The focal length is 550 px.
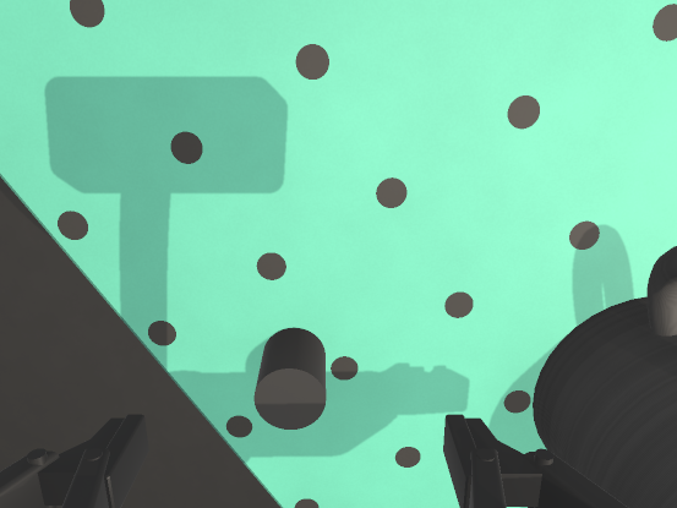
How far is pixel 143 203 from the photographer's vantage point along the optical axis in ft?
0.601

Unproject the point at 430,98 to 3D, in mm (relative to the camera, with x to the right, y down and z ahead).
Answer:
(29, -49, 175)

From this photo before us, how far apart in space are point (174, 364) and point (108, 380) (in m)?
1.082

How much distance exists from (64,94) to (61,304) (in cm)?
106.2

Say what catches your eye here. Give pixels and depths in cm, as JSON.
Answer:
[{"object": "cap", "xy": [291, 380], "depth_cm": 17.3}, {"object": "mug", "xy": [644, 407], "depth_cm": 15.7}]

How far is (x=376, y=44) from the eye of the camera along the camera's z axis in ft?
0.555

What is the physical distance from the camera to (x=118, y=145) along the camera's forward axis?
17.7 cm

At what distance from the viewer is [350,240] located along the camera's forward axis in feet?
0.621

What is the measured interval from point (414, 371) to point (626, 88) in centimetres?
11.9

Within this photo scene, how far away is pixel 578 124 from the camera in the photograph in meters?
0.179

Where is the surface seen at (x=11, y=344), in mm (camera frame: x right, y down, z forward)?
(-690, 191, 1132)

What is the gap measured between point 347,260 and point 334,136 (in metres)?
0.043

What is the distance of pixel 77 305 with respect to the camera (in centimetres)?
110.7

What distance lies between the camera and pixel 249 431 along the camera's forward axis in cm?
21.4

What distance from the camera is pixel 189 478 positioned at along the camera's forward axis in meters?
1.255
